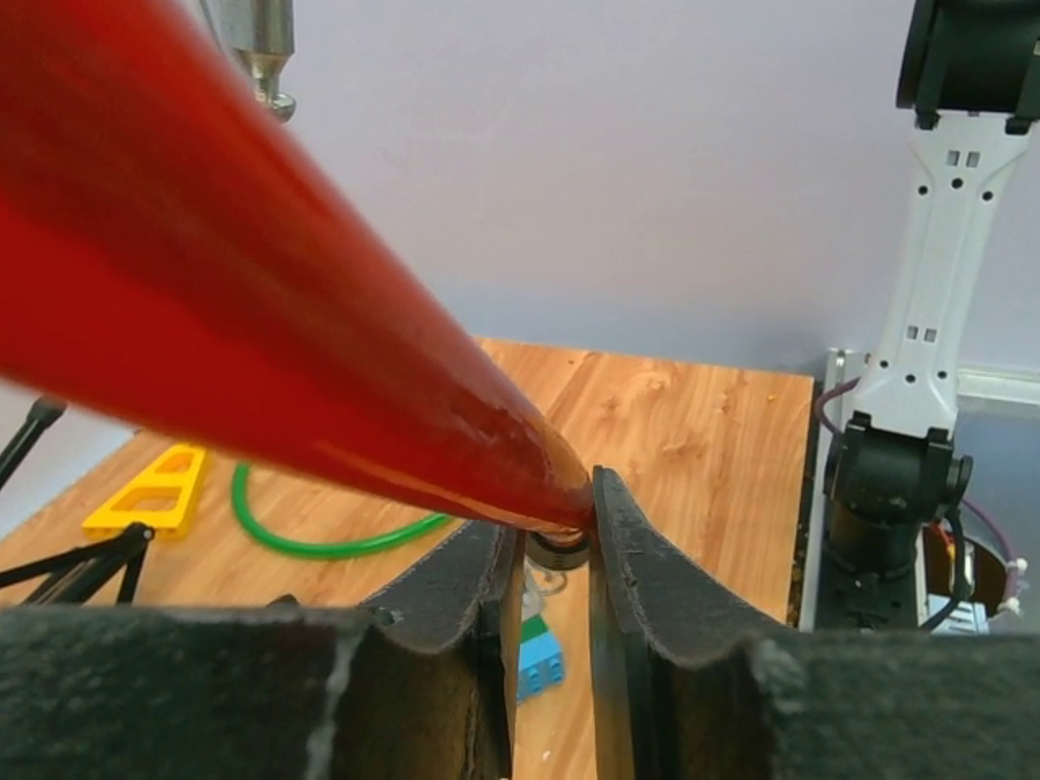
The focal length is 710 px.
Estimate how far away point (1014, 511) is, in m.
0.597
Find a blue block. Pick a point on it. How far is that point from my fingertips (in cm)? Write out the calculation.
Where the fingertips would meet: pixel (560, 479), depth ≈ 14.9 cm
Blue block: pixel (541, 654), depth ≈ 48.3 cm
Ahead = object depth - fingertip depth = 48.3 - 14.9 = 33.4 cm
Right of the fingertips ≈ -1.6 cm
Down from the fingertips ≈ 16.0 cm
Straight-line distance = √(ahead² + right² + down²) = √(33.4² + (-1.6)² + 16.0²) = 37.1 cm
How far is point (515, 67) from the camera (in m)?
0.745
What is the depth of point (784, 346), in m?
0.824
